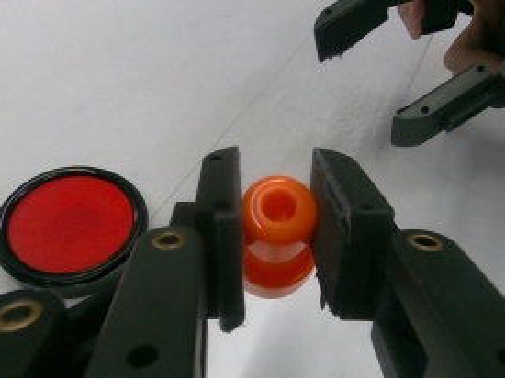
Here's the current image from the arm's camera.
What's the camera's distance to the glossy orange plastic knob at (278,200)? 105 mm
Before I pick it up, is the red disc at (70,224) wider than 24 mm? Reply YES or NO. YES
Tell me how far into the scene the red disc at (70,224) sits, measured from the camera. 184 mm
